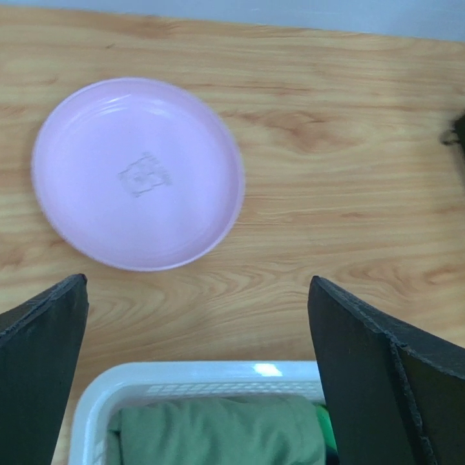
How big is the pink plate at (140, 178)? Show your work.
Real span ≈ 20.1 cm
Edge pixels: (31, 174), (243, 174)
Span in the image = 243 - 31 = 212 px
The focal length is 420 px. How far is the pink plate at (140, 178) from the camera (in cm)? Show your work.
Distance from the camera = focal length · real span / span in the image = 420 · 20.1 / 212 = 39.8 cm
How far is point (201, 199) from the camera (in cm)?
42.6
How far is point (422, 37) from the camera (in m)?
0.60
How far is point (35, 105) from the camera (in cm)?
41.8
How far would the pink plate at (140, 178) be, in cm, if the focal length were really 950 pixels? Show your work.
Distance from the camera = focal length · real span / span in the image = 950 · 20.1 / 212 = 90.1 cm
